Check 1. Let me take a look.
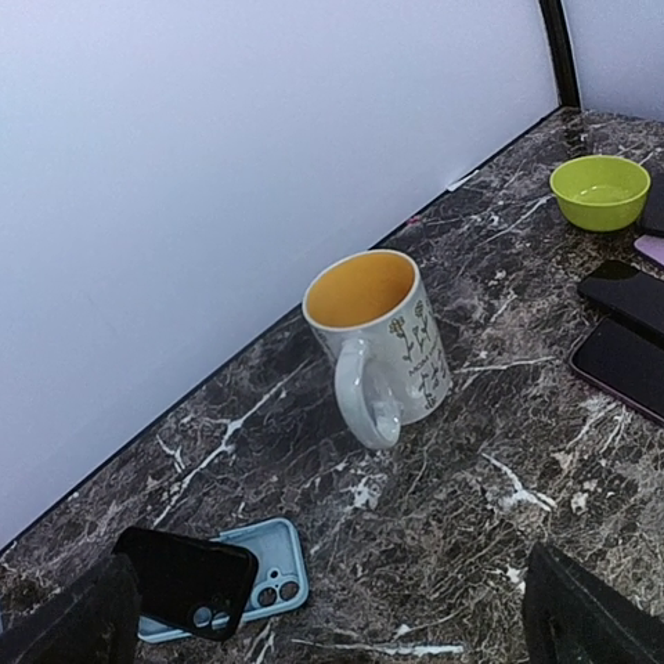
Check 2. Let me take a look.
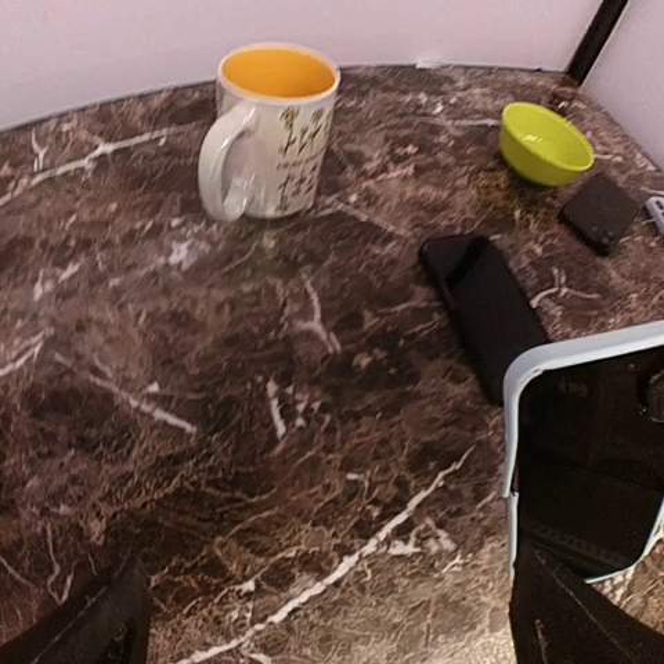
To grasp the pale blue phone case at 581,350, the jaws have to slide right.
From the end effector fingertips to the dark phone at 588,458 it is 11.5 cm.
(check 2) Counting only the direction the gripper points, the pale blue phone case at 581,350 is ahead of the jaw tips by 5.7 cm.
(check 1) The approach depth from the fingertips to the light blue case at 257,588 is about 14.9 cm.
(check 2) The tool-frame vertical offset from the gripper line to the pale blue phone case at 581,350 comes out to 2.8 cm up.
